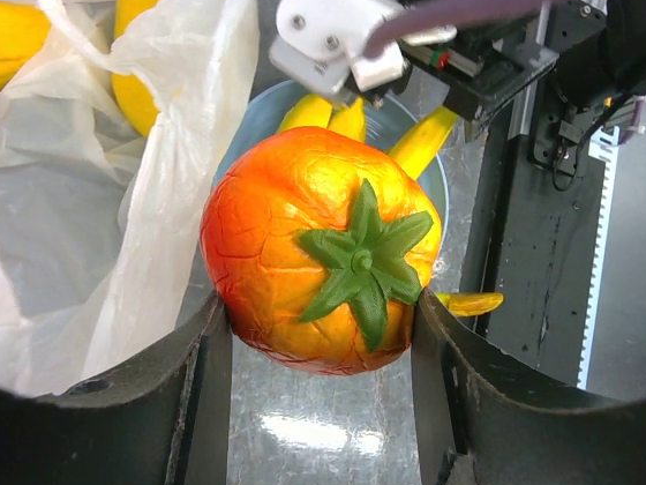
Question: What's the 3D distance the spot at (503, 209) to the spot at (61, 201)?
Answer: About 38.8 cm

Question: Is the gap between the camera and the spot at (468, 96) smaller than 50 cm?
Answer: Yes

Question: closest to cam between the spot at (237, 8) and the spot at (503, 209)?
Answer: The spot at (237, 8)

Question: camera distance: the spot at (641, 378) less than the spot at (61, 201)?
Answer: No

